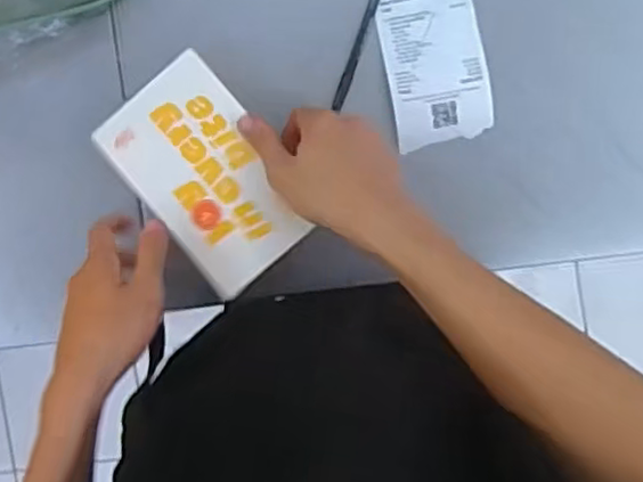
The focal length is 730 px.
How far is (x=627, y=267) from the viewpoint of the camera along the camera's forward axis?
5.206 feet

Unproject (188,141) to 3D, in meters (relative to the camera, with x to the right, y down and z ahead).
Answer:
(-0.108, -0.081, 0.578)

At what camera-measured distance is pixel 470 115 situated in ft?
2.096

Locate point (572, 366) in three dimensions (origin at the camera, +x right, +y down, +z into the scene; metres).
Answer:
(0.135, 0.067, 0.460)

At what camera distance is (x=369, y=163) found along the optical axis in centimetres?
51.9

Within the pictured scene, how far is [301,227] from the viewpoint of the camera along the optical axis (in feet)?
1.930

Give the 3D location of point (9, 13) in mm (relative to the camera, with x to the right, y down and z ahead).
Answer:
(-275, -202, 595)

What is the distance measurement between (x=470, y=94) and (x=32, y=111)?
15.87 inches

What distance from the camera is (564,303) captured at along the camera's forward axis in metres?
1.626

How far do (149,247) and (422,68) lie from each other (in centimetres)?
27.5

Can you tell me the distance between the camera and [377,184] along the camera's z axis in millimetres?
518

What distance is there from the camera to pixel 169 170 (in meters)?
0.578

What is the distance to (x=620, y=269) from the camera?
1589mm

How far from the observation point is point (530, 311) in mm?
483
